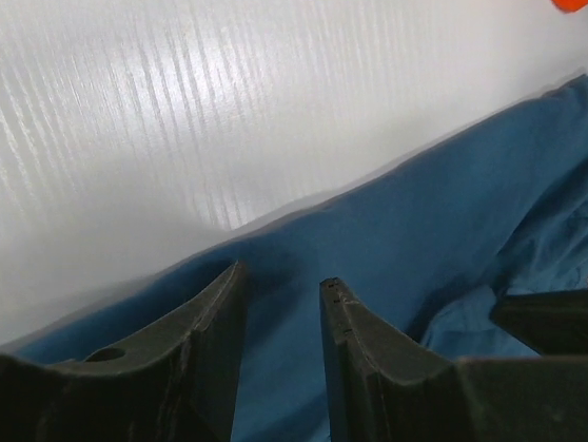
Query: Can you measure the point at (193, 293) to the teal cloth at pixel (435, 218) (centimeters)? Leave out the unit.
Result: 12.5
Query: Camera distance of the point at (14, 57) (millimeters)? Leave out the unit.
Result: 107
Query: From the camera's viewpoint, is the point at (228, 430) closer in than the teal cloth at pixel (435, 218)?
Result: Yes
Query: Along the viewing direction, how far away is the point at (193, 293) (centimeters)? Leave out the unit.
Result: 14.0
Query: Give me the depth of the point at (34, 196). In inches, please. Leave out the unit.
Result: 4.5
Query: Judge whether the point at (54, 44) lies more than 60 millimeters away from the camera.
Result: Yes
